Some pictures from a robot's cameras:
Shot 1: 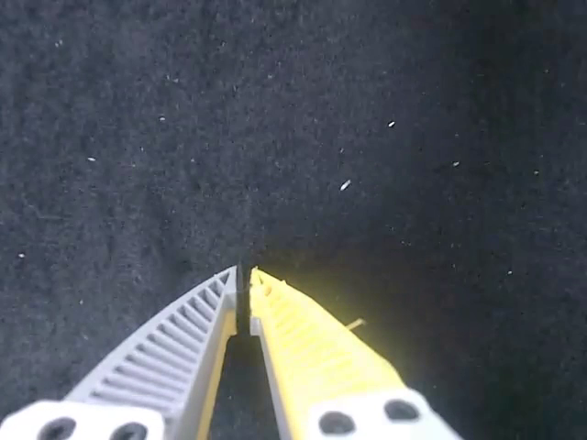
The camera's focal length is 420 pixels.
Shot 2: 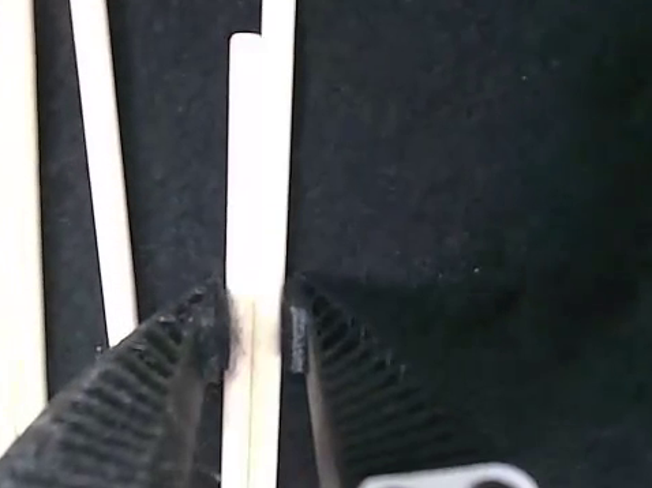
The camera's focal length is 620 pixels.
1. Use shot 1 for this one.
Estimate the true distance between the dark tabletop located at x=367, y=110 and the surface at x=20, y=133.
106 millimetres.
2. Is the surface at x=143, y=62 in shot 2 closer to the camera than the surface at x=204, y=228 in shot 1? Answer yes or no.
Yes.
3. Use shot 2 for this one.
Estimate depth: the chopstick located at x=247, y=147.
113 millimetres.
